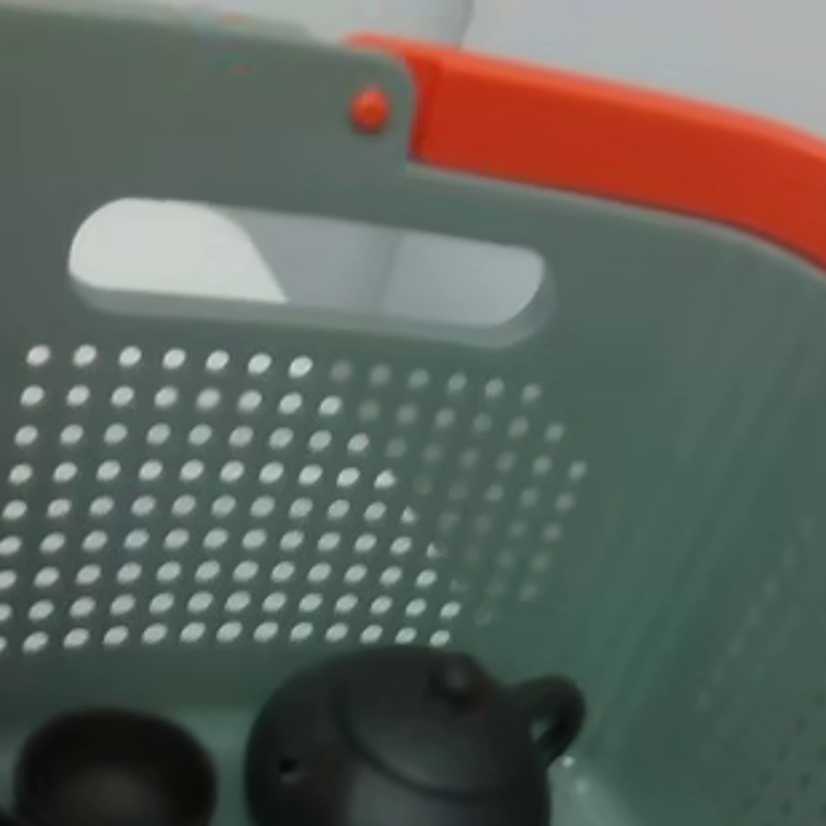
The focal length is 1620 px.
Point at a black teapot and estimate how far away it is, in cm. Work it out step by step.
Position in the image: (396, 787)
Edges: (250, 745), (548, 821)
Apparent size = √((548 - 250)² + (821 - 745)²) = 308 px
True size ≈ 7.8 cm
Depth = focal length · true size / apparent size = 1620 · 7.8 / 308 = 41.0 cm
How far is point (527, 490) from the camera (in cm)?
43.2
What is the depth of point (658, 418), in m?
0.423
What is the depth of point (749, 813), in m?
0.433
